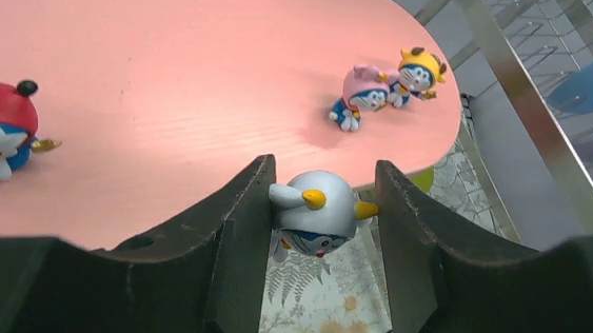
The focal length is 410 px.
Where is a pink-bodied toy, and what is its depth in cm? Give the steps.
Position in the image: (366, 87)
Endpoints: (342, 91), (380, 108)
Span in the image = sqrt((380 - 342)^2 + (108 - 91)^2) = 42 px
True span: about 2.5 cm
Depth = focal length * true span / span in the image = 410 * 2.5 / 42 = 24.4 cm
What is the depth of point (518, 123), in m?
0.860
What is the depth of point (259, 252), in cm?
10.8
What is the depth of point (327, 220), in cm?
13.1
